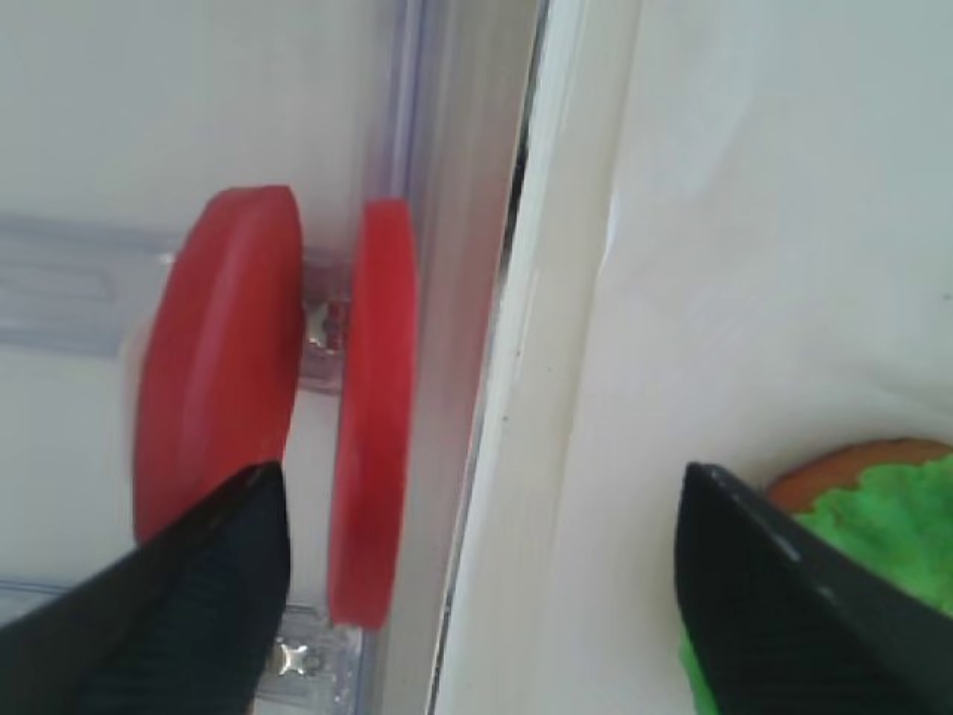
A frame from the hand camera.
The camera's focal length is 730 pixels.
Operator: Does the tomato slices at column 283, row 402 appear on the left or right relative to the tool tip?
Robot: left
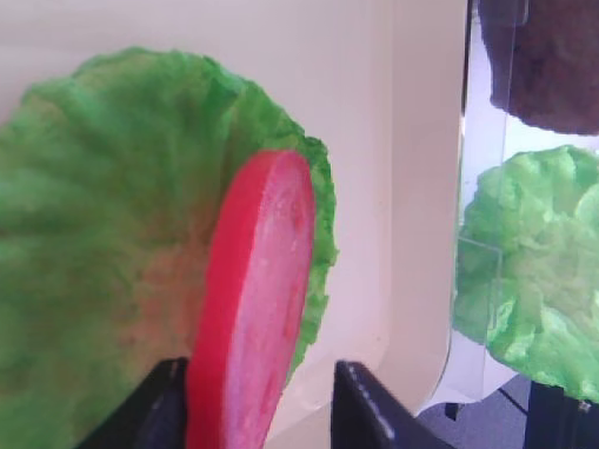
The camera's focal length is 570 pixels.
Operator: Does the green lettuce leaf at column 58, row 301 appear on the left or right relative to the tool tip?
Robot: left
